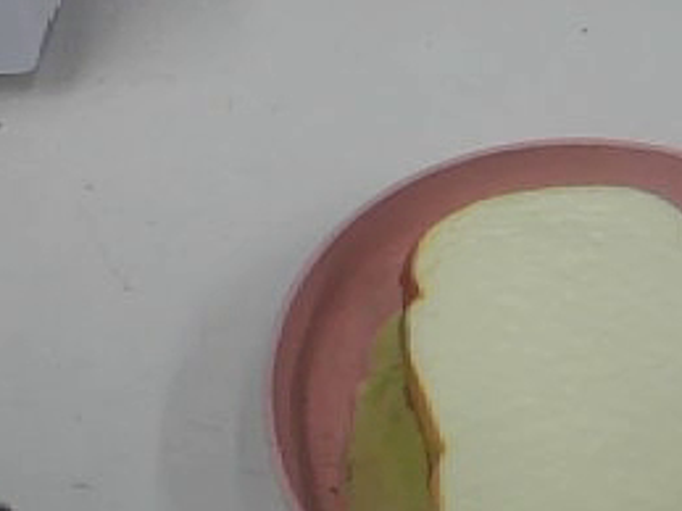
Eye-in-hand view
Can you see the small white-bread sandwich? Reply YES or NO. YES
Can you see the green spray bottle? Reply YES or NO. NO
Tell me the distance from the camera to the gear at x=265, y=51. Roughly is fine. No gear in view, so I can't say.
